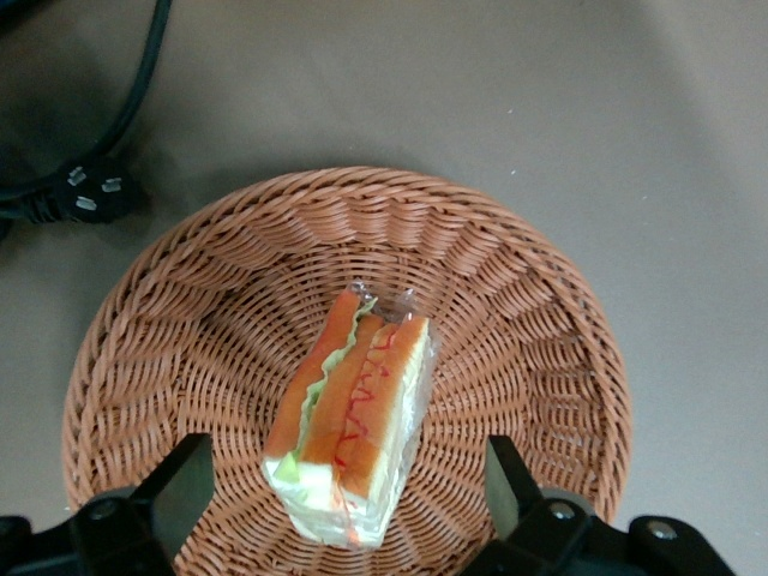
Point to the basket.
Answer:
[216, 312]
